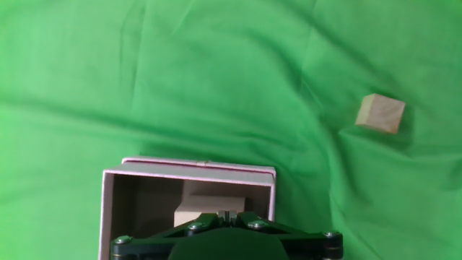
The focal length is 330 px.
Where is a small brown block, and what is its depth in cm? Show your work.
Pixel: (382, 109)
Edge pixels: (375, 130), (385, 97)
Size in pixels = √((385 − 375)² + (130 − 97)²) = 34 px
True size ≈ 3.3 cm
Depth = focal length × true size ÷ size in pixels = 330 × 3.3 ÷ 34 = 32.0 cm
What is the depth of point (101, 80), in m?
0.356
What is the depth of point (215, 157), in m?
0.347
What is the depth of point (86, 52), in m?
0.357
